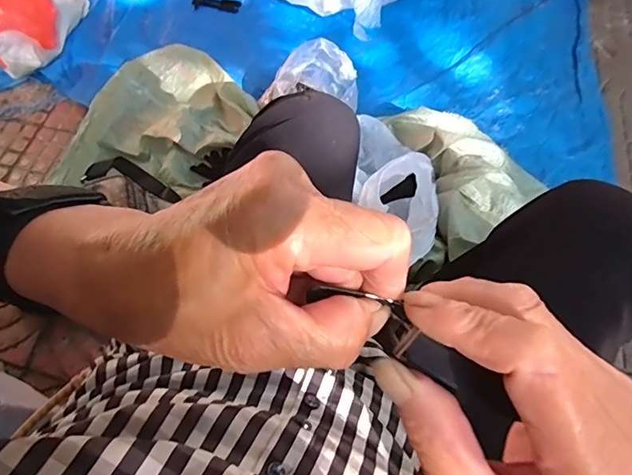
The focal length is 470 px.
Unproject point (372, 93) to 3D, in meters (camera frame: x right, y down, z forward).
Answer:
(0.129, -0.340, 1.090)

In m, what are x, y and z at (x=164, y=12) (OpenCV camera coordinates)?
(-0.397, -0.588, 1.175)

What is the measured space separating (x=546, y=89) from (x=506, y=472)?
3.620ft

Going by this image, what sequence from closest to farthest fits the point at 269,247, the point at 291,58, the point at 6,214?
the point at 269,247, the point at 6,214, the point at 291,58

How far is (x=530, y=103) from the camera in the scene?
106.0 cm

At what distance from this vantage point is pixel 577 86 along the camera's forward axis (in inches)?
42.36

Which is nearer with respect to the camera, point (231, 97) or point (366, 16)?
point (231, 97)

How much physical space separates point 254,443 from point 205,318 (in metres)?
0.171

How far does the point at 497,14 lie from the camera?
1.190 metres

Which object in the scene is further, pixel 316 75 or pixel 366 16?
pixel 366 16

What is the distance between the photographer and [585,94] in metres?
1.070

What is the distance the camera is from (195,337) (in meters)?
0.152

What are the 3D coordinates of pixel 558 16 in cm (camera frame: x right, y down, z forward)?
(60.9, -55.9, 117.7)

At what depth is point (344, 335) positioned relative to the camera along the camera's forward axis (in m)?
0.157

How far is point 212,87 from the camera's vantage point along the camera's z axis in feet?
3.356

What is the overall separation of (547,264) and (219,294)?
335mm

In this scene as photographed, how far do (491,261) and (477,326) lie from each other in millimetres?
307

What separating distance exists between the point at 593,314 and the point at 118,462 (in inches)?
13.91

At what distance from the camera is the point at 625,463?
0.450ft

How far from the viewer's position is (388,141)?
0.900 m

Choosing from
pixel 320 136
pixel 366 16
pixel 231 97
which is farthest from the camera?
pixel 366 16

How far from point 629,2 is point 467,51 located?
0.479m
